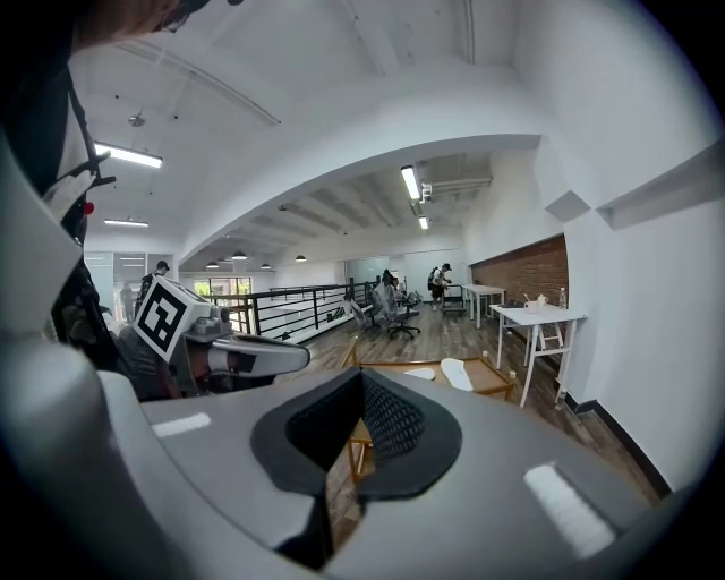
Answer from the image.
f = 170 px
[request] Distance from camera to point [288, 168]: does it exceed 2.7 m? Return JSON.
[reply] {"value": false}
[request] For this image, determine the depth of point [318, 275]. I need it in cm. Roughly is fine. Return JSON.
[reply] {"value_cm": 526}
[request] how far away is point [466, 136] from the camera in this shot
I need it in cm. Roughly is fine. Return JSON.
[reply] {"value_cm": 94}
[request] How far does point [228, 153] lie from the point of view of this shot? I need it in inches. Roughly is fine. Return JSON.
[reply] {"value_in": 85}
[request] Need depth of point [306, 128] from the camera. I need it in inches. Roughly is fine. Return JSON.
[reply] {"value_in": 63}
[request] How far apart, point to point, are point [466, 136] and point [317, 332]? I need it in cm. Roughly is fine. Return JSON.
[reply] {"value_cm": 379}
